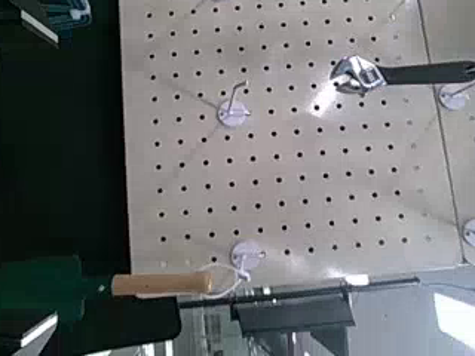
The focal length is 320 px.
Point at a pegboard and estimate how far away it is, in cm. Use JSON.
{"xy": [318, 181], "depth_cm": 39.2}
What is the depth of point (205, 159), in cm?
39.5
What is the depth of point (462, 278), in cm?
147.4
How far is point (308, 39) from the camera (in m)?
0.416
